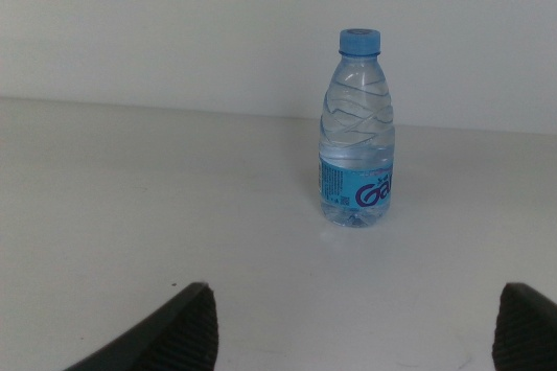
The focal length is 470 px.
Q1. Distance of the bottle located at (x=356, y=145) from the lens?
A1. 38.2 cm

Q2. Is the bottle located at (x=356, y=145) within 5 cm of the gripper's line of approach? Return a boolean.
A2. true

